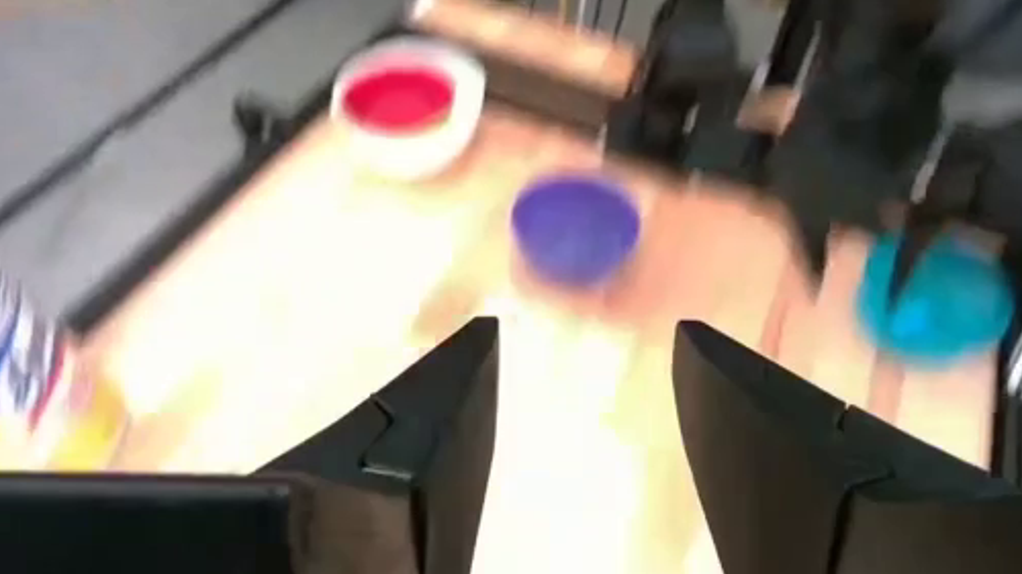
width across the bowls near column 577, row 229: 11.3 cm
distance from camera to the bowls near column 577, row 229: 60.5 cm
